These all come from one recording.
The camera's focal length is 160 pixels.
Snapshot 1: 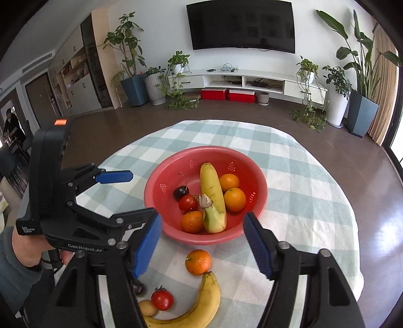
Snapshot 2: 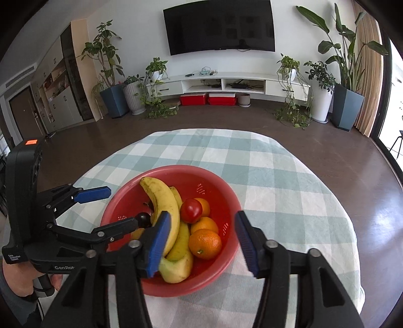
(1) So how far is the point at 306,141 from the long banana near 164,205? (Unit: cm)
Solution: around 144.6 cm
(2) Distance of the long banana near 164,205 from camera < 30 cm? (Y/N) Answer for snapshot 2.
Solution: Y
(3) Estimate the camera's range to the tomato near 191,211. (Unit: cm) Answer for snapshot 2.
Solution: around 19.0 cm
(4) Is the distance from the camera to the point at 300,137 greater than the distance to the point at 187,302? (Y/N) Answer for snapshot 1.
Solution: Y
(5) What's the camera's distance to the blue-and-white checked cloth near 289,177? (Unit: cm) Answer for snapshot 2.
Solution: around 28.0 cm
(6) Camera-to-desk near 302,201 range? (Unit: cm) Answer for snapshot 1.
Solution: around 24.9 cm
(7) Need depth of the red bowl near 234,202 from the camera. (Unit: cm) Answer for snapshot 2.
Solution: around 19.1 cm
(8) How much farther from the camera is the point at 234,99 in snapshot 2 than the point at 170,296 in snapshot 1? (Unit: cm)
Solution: 159.1 cm
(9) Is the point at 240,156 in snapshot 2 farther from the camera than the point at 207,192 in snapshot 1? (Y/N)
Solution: Y
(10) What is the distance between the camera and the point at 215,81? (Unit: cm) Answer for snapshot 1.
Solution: around 187.9 cm
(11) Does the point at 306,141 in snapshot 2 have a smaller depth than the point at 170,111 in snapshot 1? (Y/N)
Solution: Y
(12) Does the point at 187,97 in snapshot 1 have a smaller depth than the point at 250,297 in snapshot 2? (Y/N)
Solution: N
